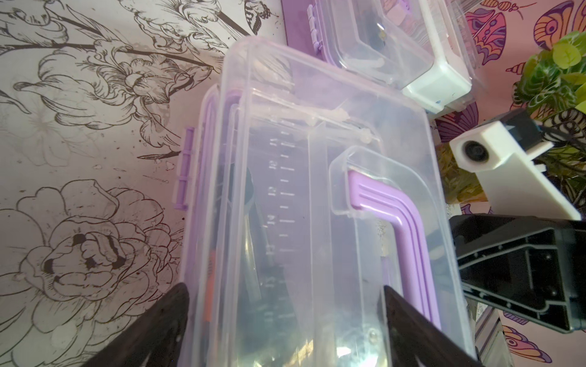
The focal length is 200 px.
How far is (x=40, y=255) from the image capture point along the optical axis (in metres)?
0.13

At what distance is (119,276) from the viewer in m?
0.15

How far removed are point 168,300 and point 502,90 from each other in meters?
0.79

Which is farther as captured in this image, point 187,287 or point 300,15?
point 300,15

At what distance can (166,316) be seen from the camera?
78 millimetres

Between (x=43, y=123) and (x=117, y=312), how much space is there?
0.14 m

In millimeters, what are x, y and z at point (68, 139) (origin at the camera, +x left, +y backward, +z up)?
(157, -149, 28)

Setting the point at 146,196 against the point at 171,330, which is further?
the point at 146,196

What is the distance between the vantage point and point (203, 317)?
9.6cm

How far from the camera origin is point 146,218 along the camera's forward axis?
0.17m

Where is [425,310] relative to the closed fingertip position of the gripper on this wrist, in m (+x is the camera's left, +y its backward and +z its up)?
(-0.088, -0.032, -0.025)

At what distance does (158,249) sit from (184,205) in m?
0.04

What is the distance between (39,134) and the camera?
14.2 centimetres

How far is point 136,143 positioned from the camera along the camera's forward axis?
173mm

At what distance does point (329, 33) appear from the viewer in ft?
0.78

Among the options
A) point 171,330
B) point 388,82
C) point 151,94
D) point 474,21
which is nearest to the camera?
point 171,330

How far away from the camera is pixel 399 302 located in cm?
8.0

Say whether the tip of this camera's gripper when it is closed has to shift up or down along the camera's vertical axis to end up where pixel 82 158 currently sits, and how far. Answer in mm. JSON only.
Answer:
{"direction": "up", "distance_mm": 65}

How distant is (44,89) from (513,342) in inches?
37.54

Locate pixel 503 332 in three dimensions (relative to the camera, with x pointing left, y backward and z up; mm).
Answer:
(-560, -522, -362)

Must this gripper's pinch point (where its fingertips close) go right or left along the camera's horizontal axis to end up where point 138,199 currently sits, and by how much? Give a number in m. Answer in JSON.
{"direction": "left", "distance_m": 0.116}

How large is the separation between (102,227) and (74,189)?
31mm

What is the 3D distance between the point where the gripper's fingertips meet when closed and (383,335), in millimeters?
111

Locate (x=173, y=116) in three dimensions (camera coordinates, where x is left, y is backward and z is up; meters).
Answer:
(0.103, -0.194, 0.056)

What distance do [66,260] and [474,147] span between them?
320 mm

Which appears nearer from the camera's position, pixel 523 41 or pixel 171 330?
pixel 171 330

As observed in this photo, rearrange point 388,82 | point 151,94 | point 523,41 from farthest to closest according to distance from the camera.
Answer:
1. point 523,41
2. point 388,82
3. point 151,94
